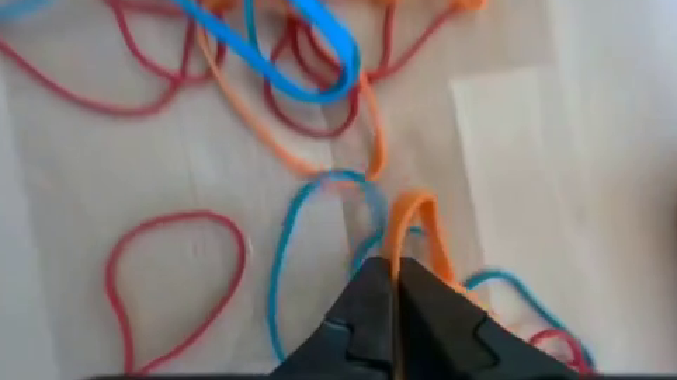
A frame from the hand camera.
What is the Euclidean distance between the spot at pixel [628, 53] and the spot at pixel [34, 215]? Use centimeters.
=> 22.3 centimetres.
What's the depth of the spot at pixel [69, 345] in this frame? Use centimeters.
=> 13.4 centimetres.
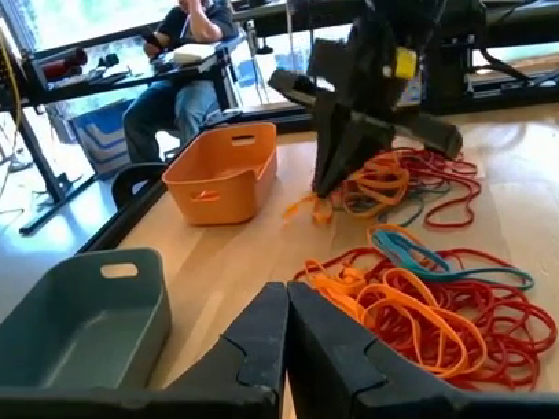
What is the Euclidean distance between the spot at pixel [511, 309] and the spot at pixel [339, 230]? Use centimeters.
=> 16.5 centimetres.
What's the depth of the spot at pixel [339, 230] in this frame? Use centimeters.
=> 42.1 centimetres.
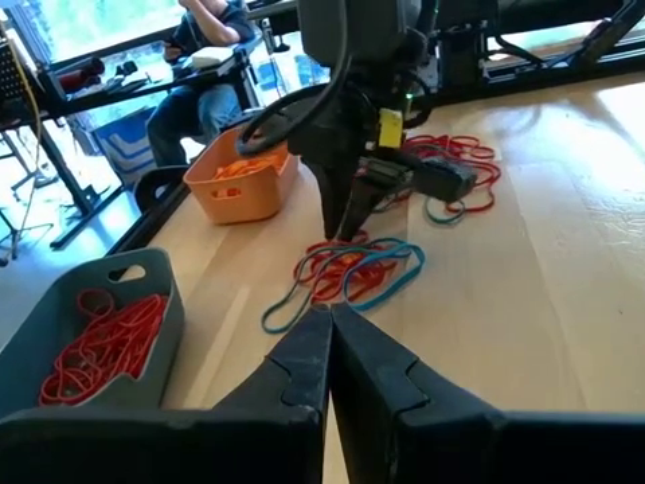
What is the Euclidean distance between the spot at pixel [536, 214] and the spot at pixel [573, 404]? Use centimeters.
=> 18.0 centimetres.
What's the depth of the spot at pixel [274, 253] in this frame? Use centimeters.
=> 40.7 centimetres.
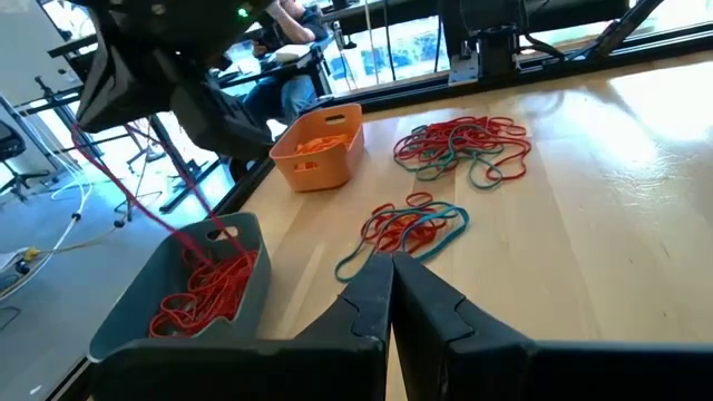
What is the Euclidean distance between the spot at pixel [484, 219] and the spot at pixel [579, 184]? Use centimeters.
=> 10.1 centimetres.
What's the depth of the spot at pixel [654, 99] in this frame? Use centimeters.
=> 43.5 centimetres.
